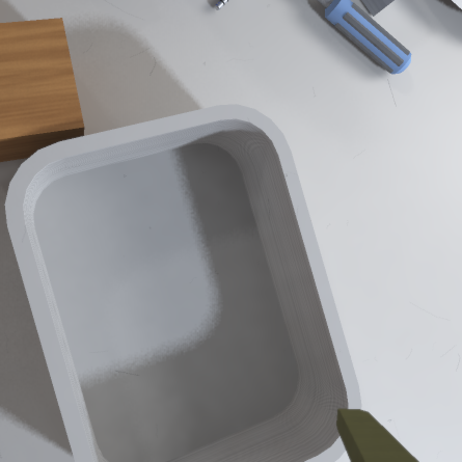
Prompt: Report fingertip-to-screwdriver at column 354, row 23 range. In cm, please. Round it. Number only.
Response: 26

Prompt: Gripper-to-cube at column 12, row 87 alignment offset, please. In cm, please. Round it. Number only. Positive means right and up.
Response: [-7, 6]

Prompt: Is the bin at column 182, row 293 beyond where the jaws end up after a 30 cm advance along their pointing direction? (Y/N)
Response: N

